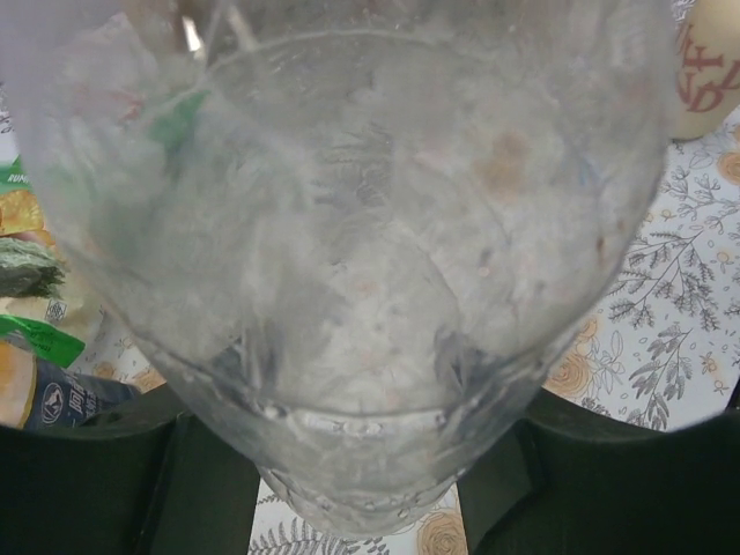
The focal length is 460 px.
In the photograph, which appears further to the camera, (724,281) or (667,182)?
(667,182)

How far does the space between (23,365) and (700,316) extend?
17.18 inches

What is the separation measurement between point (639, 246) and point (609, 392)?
5.06 inches

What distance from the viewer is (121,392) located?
0.868 feet

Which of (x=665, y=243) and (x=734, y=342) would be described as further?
(x=665, y=243)

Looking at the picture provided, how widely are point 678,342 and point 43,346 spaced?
0.436 m

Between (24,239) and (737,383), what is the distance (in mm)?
497

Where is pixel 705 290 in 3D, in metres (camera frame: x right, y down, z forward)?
(0.275, 0.007, 0.357)

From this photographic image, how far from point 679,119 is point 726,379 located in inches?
8.77

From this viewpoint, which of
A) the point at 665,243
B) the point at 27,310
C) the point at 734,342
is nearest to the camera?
the point at 27,310

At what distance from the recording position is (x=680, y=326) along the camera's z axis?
1.135ft

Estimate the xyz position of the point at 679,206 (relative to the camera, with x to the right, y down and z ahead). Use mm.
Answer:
(275, -65, 387)

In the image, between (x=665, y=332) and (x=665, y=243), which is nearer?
(x=665, y=332)

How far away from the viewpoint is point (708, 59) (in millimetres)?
343

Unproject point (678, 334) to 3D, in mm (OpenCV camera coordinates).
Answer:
(243, 41, 344)

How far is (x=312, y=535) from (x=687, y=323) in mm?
319

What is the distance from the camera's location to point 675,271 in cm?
36.4

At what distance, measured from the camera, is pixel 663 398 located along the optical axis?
1.069 feet

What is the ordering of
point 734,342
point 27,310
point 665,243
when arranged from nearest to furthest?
point 27,310, point 734,342, point 665,243

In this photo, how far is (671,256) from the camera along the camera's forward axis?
36.9 centimetres

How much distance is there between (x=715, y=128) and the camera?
40.4cm

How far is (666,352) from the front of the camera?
1.113ft

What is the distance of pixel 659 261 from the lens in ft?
1.205
